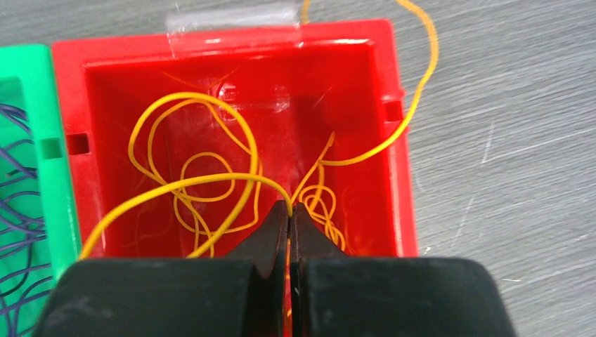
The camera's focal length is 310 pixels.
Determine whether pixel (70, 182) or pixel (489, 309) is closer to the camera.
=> pixel (489, 309)
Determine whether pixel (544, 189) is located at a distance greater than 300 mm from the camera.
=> no
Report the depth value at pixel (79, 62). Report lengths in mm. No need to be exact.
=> 100 mm
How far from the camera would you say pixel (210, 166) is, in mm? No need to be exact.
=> 179 mm
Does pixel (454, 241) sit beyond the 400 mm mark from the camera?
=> no
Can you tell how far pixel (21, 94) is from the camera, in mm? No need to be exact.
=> 110 mm
